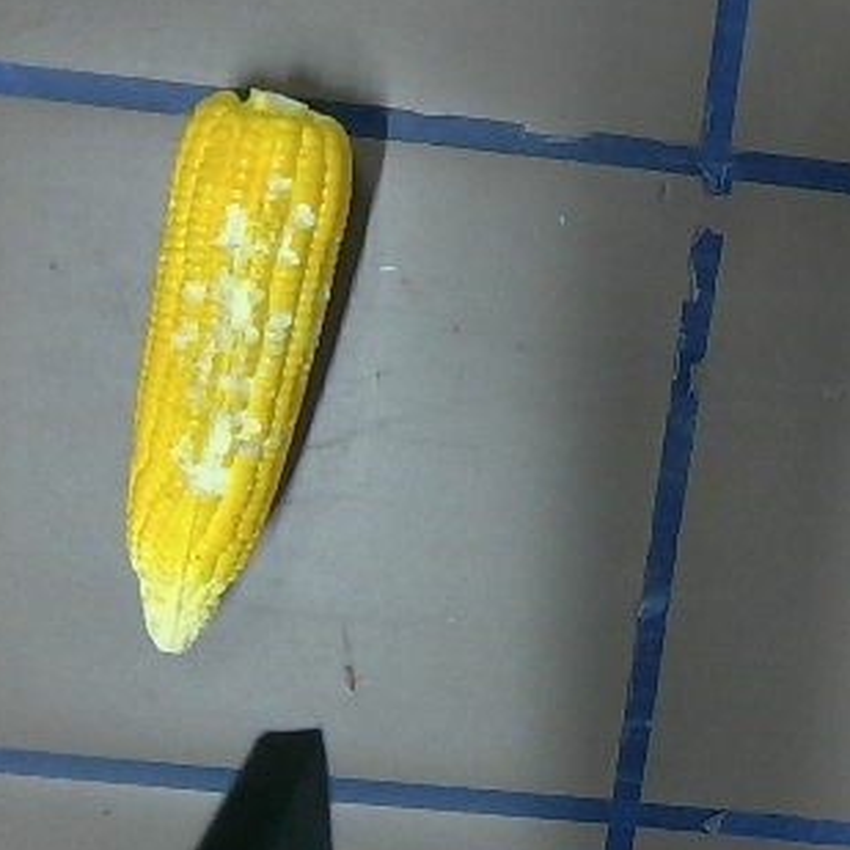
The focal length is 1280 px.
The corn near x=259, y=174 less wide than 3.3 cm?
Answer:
No
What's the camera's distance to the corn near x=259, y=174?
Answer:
Around 357 mm
